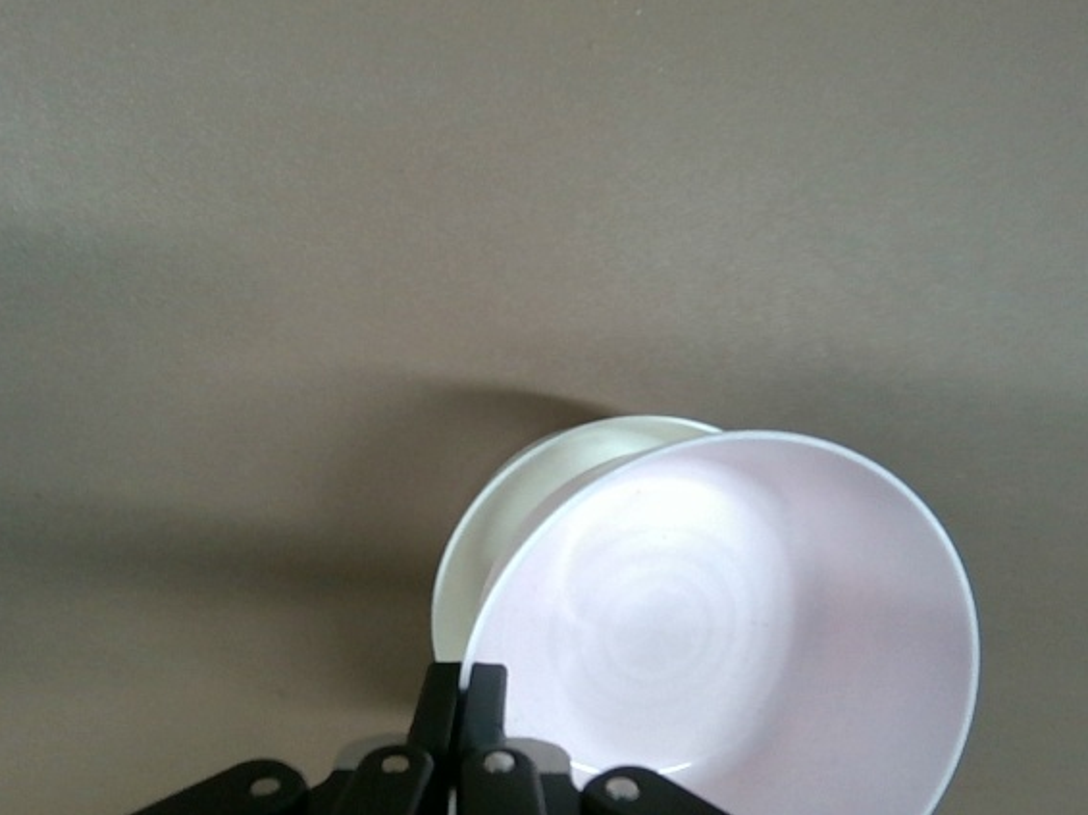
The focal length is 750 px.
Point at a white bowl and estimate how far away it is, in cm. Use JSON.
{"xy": [734, 615], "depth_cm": 19.5}
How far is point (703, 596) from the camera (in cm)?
19.5
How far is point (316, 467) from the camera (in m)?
0.233
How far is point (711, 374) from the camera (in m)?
0.243
